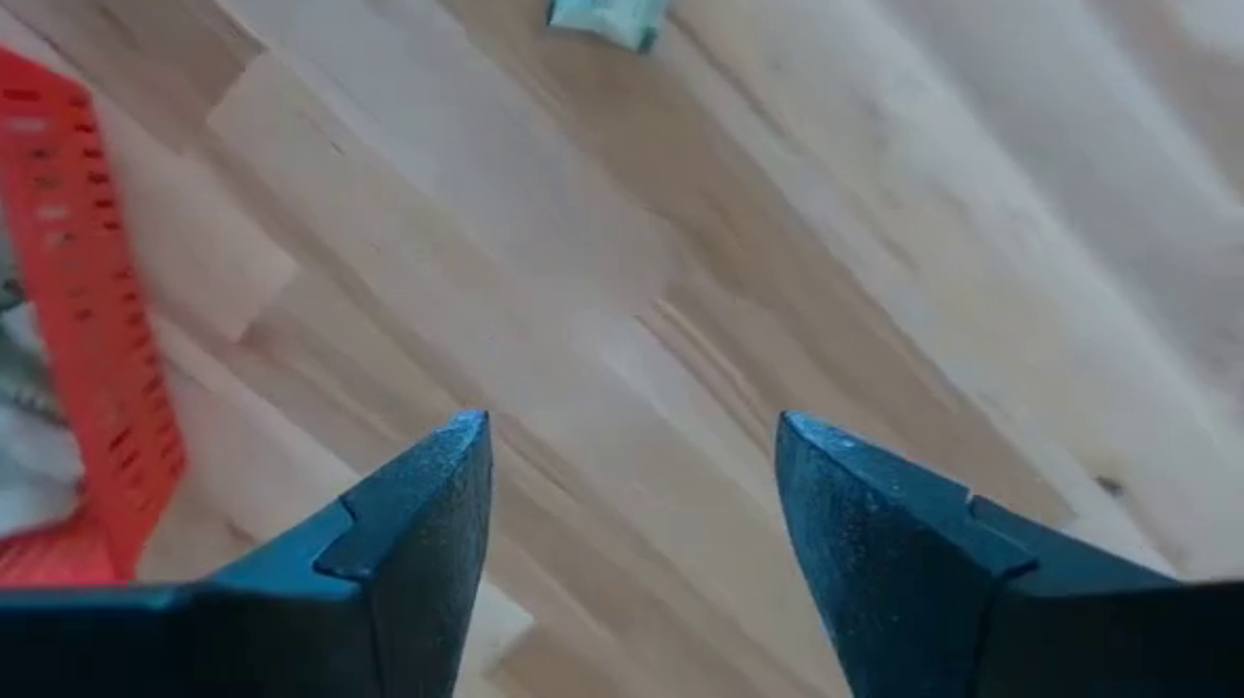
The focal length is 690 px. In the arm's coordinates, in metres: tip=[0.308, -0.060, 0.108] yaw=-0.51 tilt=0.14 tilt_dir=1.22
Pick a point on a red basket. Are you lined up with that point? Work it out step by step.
Red basket: at (39, 136)
Going straight down, the gripper lands at: (617, 297)
Offset right in the image ≈ -0.150 m
Offset up in the image ≈ 0.049 m
Image right, in the arm's axes = (cos(yaw), sin(yaw)) = (cos(-0.51), sin(-0.51)) = (0.873, -0.488)
Image up, in the arm's axes = (-sin(yaw), cos(yaw)) = (0.488, 0.873)
Move = offset right × image right + offset up × image up = -0.150 × (0.873, -0.488) + 0.049 × (0.488, 0.873) = (-0.107, 0.116) m
Target = tip + move = (0.308, -0.060) + (-0.107, 0.116) = (0.201, 0.056) m
Length of the move = √((-0.107)² + 0.116²) = 0.158 m
Lined up (within 0.02 m)? 0.158 ≥ 0.02, so no
